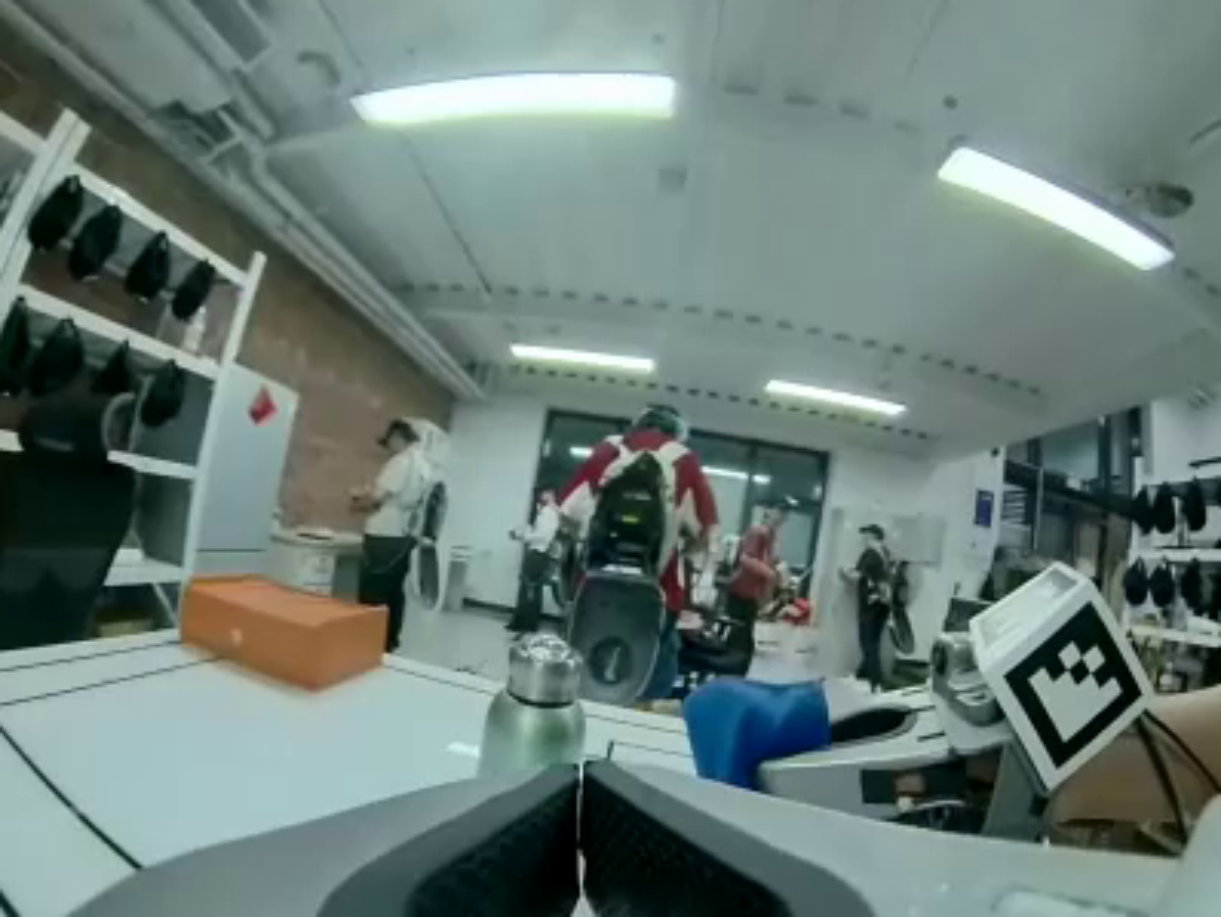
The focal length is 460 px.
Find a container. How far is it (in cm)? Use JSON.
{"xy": [535, 706], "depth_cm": 30.8}
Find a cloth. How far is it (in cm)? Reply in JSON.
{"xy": [753, 731], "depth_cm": 22.8}
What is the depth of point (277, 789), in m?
0.278
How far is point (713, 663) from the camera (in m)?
2.703
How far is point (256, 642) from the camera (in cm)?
47.1
